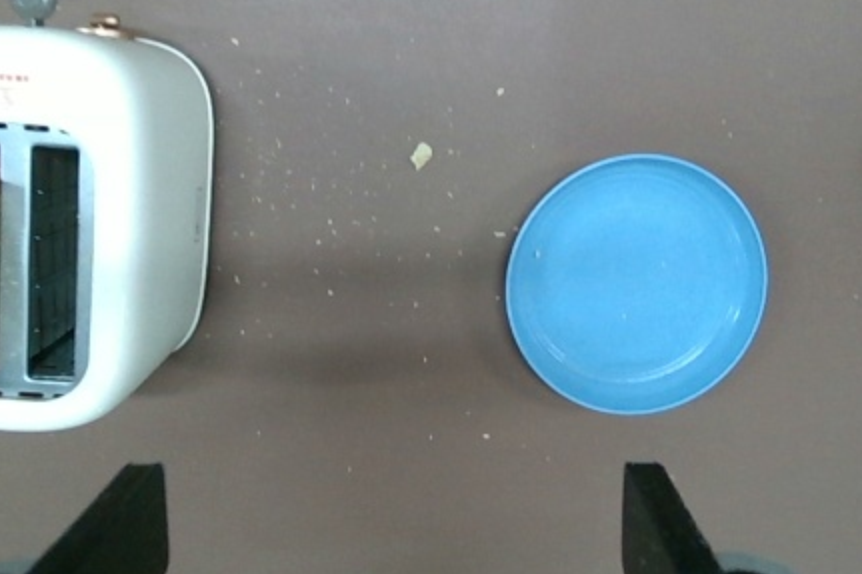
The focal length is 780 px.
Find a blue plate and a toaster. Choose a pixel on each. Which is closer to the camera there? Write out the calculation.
Blue plate: at (637, 269), depth ~ 59.3 cm
Toaster: at (95, 117), depth ~ 40.6 cm
Compare the depths: 40.6 < 59.3
Closer: toaster
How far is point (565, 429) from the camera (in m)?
0.611
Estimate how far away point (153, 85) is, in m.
0.448
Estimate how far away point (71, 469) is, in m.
0.591
